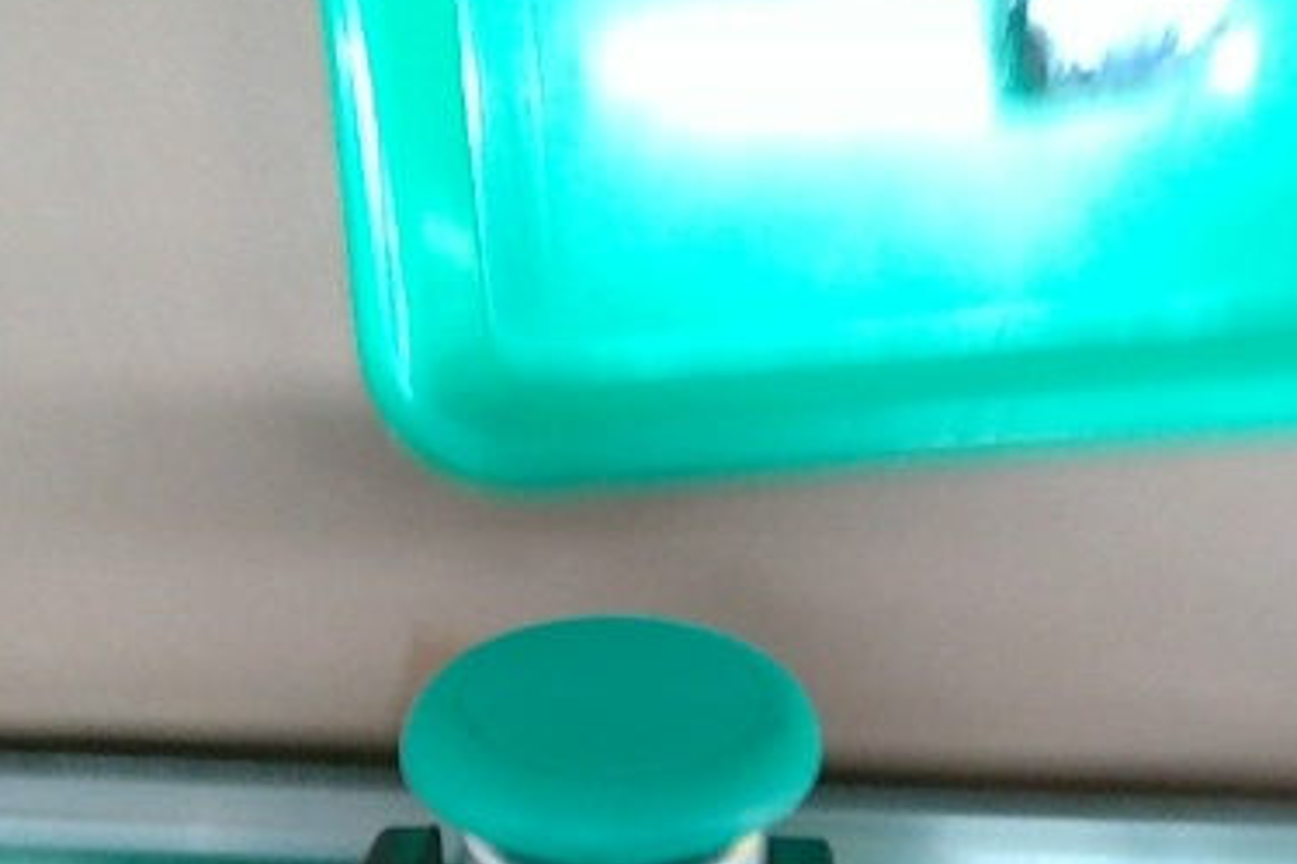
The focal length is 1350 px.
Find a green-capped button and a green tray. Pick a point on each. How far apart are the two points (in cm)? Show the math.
Green-capped button: at (594, 740), depth ≈ 12.6 cm
Green tray: at (702, 192), depth ≈ 26.7 cm
Offset across the image ≈ 7.6 cm
Depth offset = 26.7 - 12.6 = 14.1 cm
Total distance = √(offset across the image² + depth offset²) = √(7.6² + 14.1²) = 16.0 cm
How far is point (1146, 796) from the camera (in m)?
0.274
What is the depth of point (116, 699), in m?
0.285
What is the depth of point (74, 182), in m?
0.272
